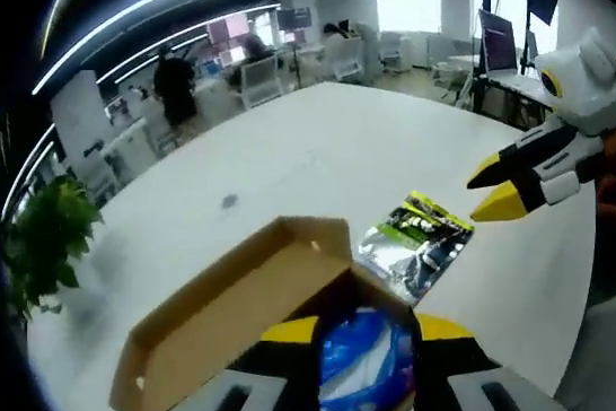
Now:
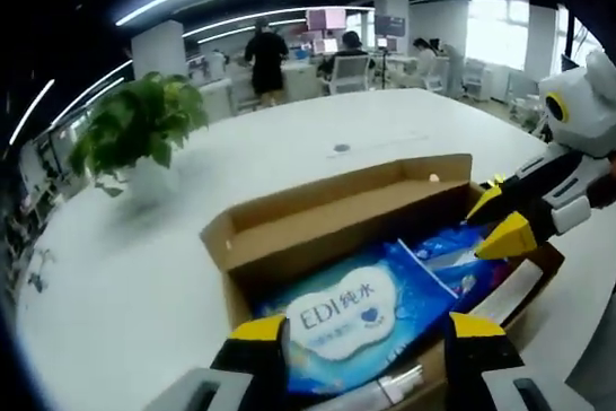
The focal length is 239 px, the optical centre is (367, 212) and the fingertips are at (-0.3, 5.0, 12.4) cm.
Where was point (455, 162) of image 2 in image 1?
[332, 229]
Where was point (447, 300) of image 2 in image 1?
out of view
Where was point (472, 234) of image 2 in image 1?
[372, 328]
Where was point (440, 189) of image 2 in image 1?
[319, 284]
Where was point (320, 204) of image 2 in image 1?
[206, 304]
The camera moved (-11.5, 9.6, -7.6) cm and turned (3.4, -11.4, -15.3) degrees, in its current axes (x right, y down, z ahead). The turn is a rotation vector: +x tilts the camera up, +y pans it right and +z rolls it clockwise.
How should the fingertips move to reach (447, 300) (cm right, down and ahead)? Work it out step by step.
Match in image 1: out of view, so can't triangulate
Depth by eye ~ 20.6 cm
Right of the camera ~ 7.5 cm
Down from the camera ~ 8.3 cm
Offset = (right, down, depth) - fingertips = (7.5, 8.3, 20.6) - (-0.3, 5.0, 12.4) = (7.8, 3.3, 8.2) cm
Between the fingers? no
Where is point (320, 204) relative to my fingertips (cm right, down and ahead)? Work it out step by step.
Match in image 1: (206, 304)
Lens distortion: too large to triangulate
Depth by eye ~ 36.2 cm
Right of the camera = (x - centre x) * depth / focal length = (320 - 367) * 36.2 / 239 = -7.1 cm
Down from the camera = (y - centre y) * depth / focal length = (204 - 212) * 36.2 / 239 = -1.2 cm
Offset = (right, down, depth) - fingertips = (-7.1, -1.2, 36.2) - (-0.3, 5.0, 12.4) = (-6.8, -6.2, 23.8) cm
Between the fingers? no
